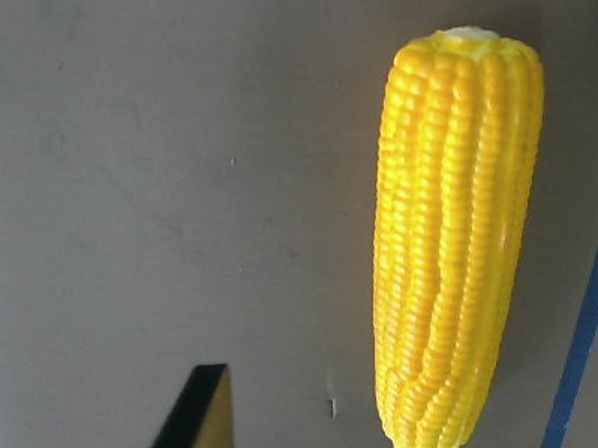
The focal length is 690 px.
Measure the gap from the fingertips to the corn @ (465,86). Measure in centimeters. 8.3 cm
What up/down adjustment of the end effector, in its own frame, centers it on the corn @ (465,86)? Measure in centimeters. 6.6 cm up
